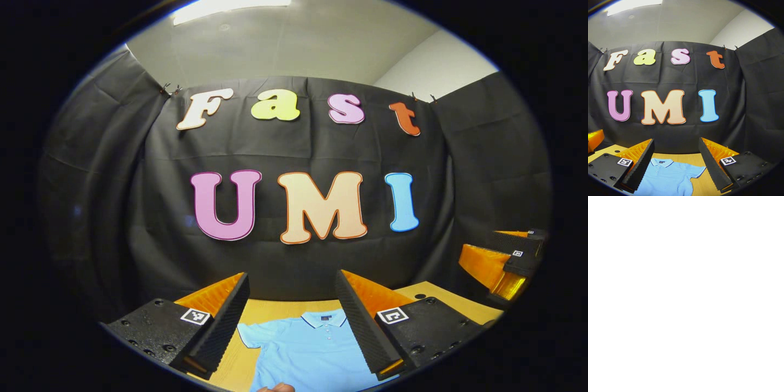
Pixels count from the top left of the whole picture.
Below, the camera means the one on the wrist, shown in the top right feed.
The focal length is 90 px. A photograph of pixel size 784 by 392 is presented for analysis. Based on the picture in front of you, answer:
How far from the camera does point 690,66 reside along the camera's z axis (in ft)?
2.743

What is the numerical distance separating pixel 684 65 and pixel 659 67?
245 mm

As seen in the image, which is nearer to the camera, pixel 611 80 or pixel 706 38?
pixel 611 80

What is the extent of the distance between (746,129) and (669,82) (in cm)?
97.3

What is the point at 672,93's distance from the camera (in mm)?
729

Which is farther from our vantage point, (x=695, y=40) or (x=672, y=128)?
(x=695, y=40)

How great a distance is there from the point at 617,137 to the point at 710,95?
0.975 meters

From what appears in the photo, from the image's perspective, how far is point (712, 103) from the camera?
2.488 ft

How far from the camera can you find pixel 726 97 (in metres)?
0.799

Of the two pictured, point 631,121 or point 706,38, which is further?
point 706,38

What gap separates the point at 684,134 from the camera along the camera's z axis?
674 millimetres

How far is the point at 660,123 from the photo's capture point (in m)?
0.659

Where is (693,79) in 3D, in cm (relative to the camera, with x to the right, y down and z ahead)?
(7.1, -18.9, 80.2)

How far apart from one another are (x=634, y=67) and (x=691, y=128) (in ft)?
2.668

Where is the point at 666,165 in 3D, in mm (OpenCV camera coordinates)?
(-125, 545, 445)

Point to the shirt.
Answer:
(666, 178)

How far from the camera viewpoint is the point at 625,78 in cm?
64.4

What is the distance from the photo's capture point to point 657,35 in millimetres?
1740
